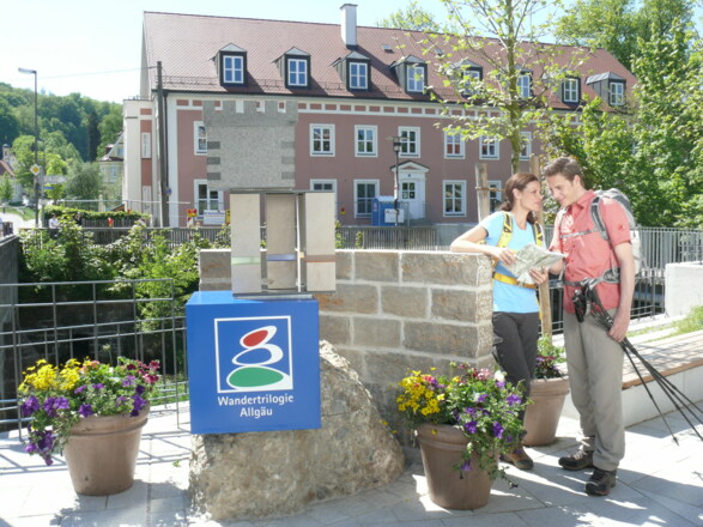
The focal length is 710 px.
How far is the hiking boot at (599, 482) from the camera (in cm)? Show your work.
Endpoints: (585, 483), (616, 482)
Physical size ≈ 16.0 cm
Apparent size = √((616 − 585)² + (483 − 482)²) = 31 px
Distance = focal length × physical size ÷ apparent size = 710 × 16.0 ÷ 31 = 366.5 cm
